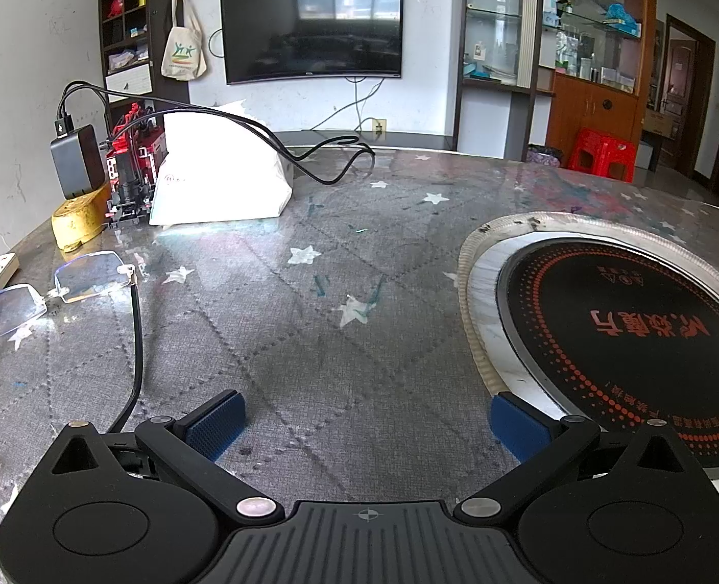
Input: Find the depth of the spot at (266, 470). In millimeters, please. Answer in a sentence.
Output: The spot at (266, 470) appears at a camera distance of 150 mm.
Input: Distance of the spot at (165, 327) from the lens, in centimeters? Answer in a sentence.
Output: The spot at (165, 327) has a depth from the camera of 22.5 cm.
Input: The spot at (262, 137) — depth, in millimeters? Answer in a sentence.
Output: The depth of the spot at (262, 137) is 301 mm.
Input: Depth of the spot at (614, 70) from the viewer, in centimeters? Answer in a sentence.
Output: From where the picture was taken, the spot at (614, 70) is about 187.5 cm away.
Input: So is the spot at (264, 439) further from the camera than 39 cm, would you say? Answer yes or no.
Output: No
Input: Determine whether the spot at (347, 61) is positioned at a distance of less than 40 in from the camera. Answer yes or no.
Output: No
